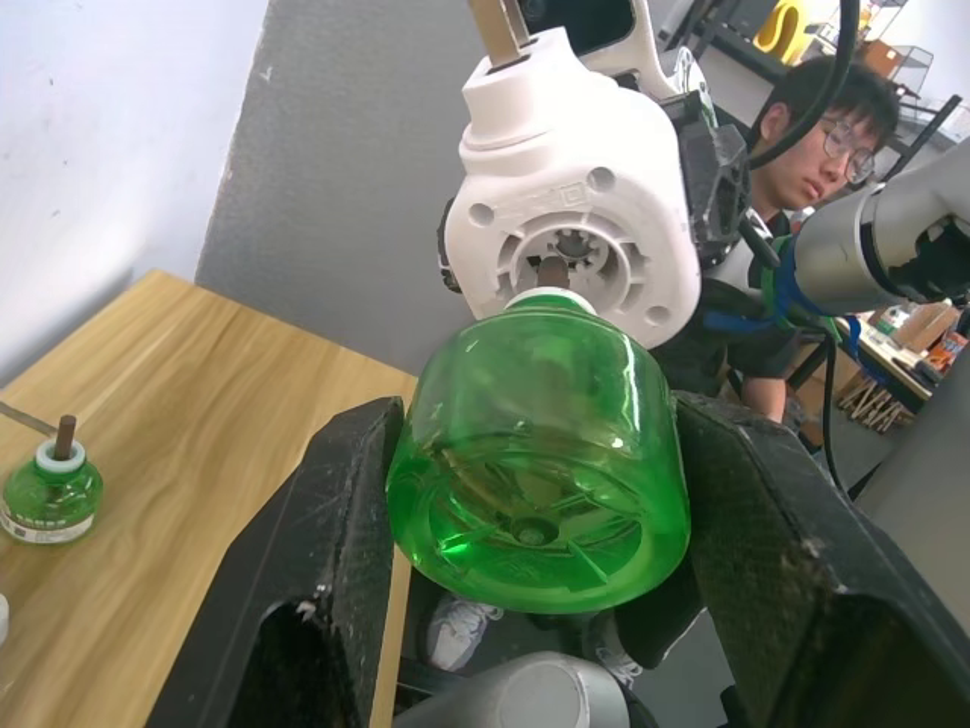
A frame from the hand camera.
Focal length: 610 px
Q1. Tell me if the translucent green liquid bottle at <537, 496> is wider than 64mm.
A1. no

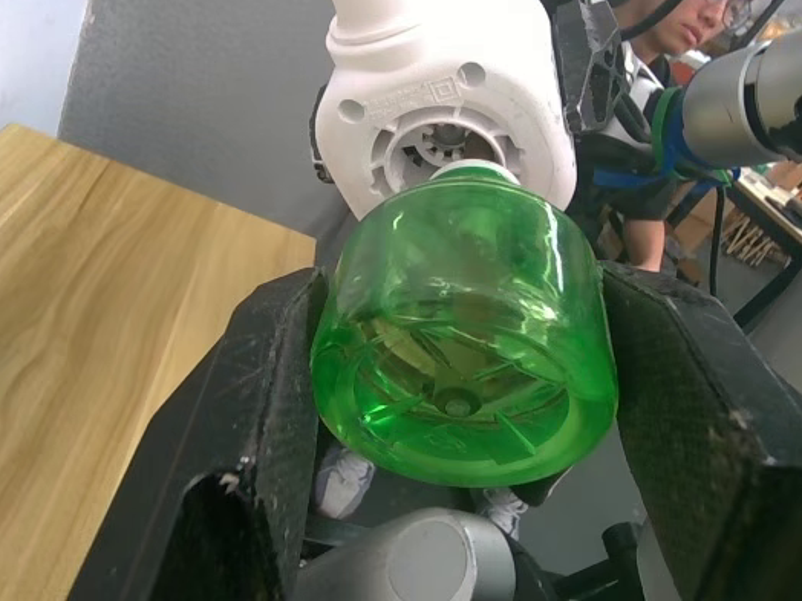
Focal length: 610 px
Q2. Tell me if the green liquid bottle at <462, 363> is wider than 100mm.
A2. no

